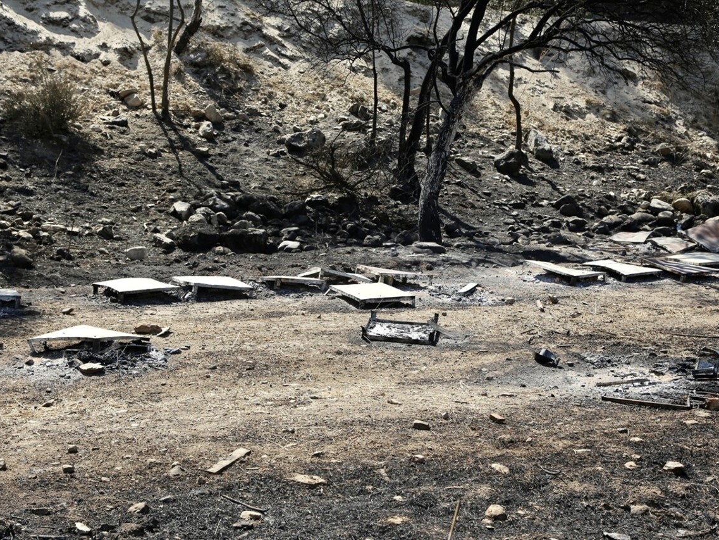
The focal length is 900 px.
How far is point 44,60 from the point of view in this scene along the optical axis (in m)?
16.9

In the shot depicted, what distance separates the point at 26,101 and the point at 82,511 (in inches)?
469

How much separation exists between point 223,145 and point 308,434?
1166 centimetres

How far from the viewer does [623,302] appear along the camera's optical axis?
950cm

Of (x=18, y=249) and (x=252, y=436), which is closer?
(x=252, y=436)

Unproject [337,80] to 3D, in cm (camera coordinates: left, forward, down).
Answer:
(47, 1944, -411)

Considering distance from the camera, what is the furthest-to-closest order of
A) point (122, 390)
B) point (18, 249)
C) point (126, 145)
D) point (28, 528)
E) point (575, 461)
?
point (126, 145) > point (18, 249) > point (122, 390) > point (575, 461) > point (28, 528)

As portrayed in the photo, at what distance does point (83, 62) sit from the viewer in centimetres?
1747

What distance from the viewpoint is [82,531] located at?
12.5 feet

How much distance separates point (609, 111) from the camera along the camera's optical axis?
2152 centimetres

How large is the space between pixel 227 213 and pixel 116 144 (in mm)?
3265

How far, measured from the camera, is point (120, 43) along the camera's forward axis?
60.0 ft

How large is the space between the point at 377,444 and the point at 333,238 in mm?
8000

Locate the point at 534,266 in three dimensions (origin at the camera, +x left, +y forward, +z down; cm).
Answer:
(-219, 1127, -4)

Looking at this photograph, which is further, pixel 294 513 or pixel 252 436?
pixel 252 436

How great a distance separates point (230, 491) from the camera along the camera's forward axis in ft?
14.0

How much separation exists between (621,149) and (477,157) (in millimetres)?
4117

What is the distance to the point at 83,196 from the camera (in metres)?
13.0

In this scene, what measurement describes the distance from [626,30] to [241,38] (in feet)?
32.7

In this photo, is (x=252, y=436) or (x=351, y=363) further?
(x=351, y=363)

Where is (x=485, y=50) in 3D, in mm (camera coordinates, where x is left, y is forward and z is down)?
(-3314, 23606, -5778)

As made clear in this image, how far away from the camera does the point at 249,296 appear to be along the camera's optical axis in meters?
9.31

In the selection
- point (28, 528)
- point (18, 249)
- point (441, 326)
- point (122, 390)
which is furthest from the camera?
point (18, 249)
